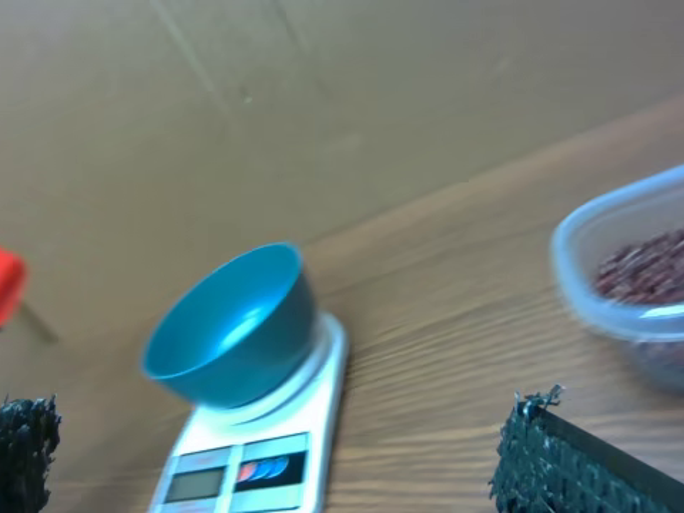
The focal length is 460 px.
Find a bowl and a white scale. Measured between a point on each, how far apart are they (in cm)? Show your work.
Bowl: at (237, 358), depth ≈ 33.2 cm
White scale: at (250, 456), depth ≈ 35.1 cm
Offset across the image ≈ 8.0 cm
Depth offset = 35.1 - 33.2 = 1.9 cm
Total distance = √(offset across the image² + depth offset²) = √(8.0² + 1.9²) = 8.2 cm
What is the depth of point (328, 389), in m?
0.364
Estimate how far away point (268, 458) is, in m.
0.339
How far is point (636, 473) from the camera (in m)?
0.064
